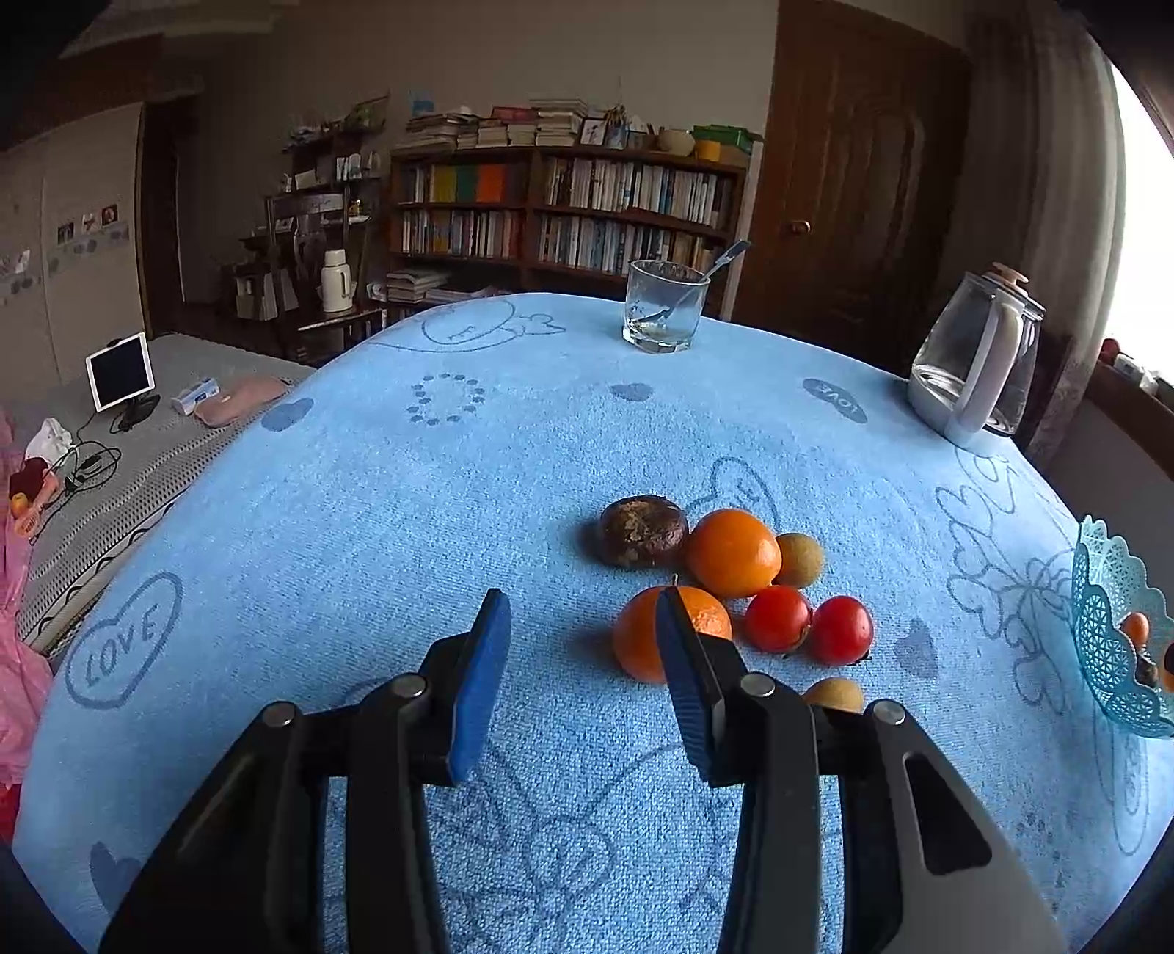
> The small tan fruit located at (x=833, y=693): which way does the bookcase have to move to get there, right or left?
Right.
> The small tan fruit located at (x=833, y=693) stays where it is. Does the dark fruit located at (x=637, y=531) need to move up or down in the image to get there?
Down.
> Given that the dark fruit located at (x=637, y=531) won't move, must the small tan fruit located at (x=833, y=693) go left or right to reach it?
Left.
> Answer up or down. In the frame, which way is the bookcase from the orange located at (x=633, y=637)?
Up.
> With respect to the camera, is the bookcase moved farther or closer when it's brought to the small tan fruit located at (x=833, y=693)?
Closer.
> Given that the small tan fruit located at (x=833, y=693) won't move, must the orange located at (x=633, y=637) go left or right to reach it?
Right.
